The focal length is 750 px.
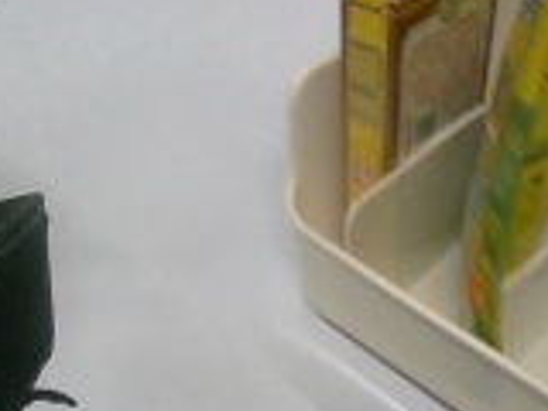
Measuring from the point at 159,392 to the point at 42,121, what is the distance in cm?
19.6

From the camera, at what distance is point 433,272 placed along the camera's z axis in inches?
11.89

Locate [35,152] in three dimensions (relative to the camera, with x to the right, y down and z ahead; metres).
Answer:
(-0.123, -0.027, 0.382)

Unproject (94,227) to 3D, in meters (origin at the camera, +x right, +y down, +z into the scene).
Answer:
(-0.081, 0.010, 0.336)

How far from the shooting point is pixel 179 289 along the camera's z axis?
306 mm

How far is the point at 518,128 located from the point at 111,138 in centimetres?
25.0

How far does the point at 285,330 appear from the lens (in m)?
0.288

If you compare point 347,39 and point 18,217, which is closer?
point 18,217

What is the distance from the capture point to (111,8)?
508 millimetres

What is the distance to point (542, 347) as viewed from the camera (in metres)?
0.274

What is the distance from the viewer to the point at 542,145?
0.197m

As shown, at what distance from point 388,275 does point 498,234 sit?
8.1 centimetres

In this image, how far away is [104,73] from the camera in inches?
17.40

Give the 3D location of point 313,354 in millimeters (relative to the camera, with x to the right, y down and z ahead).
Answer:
(15, 56, 279)

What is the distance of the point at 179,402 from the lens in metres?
0.264

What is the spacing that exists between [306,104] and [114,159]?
0.491ft

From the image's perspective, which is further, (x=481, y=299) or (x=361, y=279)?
(x=361, y=279)

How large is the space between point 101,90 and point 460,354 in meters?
0.277

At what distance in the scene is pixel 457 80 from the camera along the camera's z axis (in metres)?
0.270

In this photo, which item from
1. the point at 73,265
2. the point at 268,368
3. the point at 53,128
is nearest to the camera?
the point at 268,368

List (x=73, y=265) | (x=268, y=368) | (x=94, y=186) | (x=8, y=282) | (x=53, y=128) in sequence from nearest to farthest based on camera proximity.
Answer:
(x=8, y=282) → (x=268, y=368) → (x=73, y=265) → (x=94, y=186) → (x=53, y=128)

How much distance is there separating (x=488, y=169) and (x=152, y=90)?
252 mm
